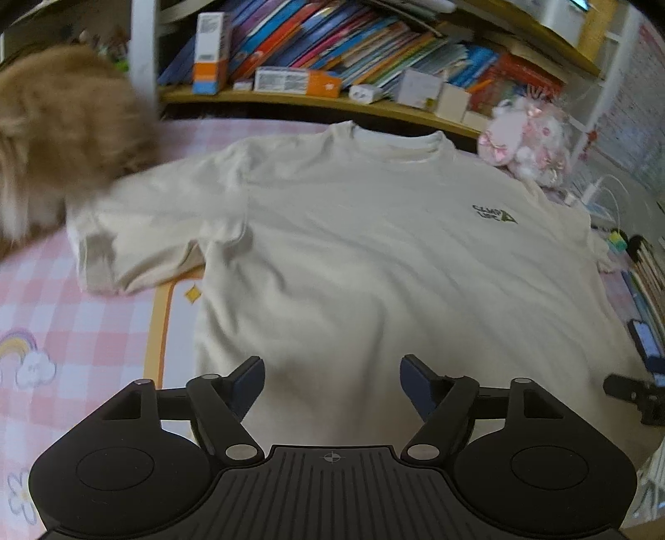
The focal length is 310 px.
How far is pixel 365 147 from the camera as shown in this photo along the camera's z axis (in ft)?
1.364

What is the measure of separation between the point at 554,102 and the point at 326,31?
0.538m

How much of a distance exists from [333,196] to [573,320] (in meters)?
0.301

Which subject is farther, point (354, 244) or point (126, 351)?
point (354, 244)

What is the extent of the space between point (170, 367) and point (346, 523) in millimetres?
166

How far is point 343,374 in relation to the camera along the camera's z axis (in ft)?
0.625

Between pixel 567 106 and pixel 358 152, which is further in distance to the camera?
pixel 567 106

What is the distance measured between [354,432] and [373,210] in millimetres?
220

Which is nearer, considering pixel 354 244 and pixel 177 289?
pixel 177 289

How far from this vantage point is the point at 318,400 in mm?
177

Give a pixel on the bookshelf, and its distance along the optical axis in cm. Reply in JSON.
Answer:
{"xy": [291, 99], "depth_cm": 44.6}

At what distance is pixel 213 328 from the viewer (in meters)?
0.194

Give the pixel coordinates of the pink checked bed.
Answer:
(62, 312)

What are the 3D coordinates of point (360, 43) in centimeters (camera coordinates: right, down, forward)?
(4.8, -43.5, 43.2)

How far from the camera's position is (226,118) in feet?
1.533

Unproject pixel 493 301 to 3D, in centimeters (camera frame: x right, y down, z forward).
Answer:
(14.8, 1.5, 25.9)

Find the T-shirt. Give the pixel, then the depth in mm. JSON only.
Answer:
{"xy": [373, 257], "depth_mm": 264}

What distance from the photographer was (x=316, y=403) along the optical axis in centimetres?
17.5

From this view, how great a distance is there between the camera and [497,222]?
361mm

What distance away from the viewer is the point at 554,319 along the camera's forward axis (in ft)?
0.854
